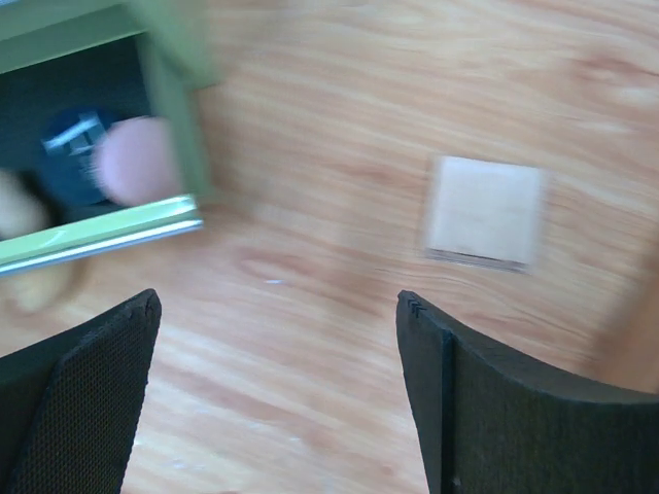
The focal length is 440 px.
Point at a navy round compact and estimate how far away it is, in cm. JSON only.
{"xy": [80, 126], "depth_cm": 27.8}
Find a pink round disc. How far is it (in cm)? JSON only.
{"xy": [135, 160], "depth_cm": 25.9}
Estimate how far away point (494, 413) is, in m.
0.077
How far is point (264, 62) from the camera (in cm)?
31.1
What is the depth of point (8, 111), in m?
0.314
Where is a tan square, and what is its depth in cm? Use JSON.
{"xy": [487, 195], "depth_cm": 27.8}
